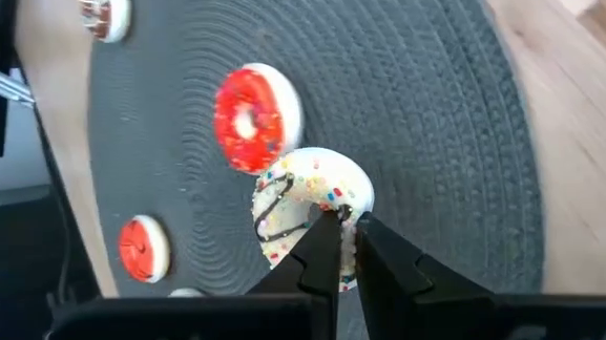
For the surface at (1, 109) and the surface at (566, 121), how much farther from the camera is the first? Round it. Looks like 52 centimetres.
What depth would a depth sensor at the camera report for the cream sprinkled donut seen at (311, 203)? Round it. 12 centimetres or so.
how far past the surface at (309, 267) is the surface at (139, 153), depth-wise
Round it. Depth difference is 20 centimetres.
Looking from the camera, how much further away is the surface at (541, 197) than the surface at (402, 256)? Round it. Close to 2 centimetres.
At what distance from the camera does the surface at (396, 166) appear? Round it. It's 12 centimetres away.
